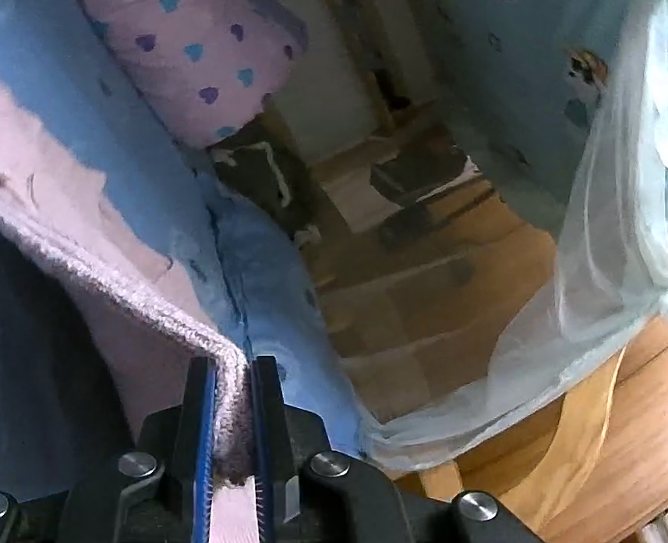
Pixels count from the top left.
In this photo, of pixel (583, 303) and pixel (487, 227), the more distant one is pixel (487, 227).
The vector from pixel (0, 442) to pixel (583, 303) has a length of eighty-five centimetres.
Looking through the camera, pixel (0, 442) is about twenty-two centimetres away.
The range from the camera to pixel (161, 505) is seven centimetres.
